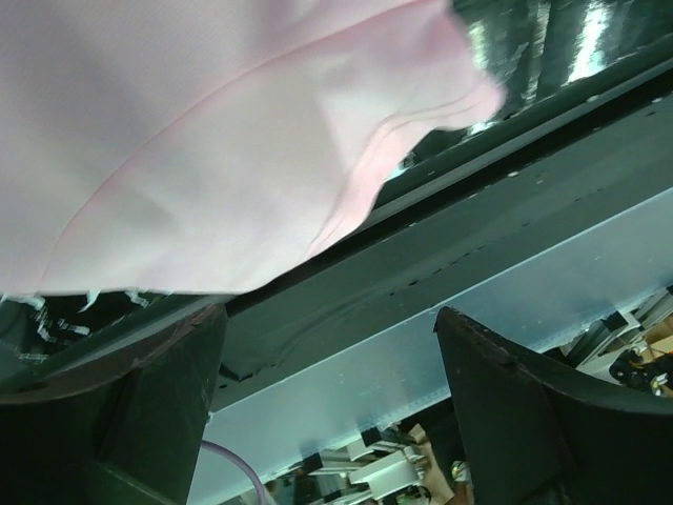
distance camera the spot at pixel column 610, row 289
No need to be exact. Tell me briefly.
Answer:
Measured from the camera, the spot at pixel column 610, row 289 is 0.51 metres away.
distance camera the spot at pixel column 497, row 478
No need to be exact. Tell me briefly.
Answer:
Measured from the camera, the spot at pixel column 497, row 478 is 0.09 metres away.
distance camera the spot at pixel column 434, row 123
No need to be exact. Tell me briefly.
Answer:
Measured from the camera, the spot at pixel column 434, row 123 is 0.15 metres away.
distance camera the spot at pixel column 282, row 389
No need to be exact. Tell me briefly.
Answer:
Measured from the camera, the spot at pixel column 282, row 389 is 0.36 metres away.
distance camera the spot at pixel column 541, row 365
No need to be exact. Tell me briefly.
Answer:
Measured from the camera, the spot at pixel column 541, row 365 is 0.10 metres away.
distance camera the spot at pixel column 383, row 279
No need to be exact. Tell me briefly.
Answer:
Measured from the camera, the spot at pixel column 383, row 279 is 0.26 metres away.
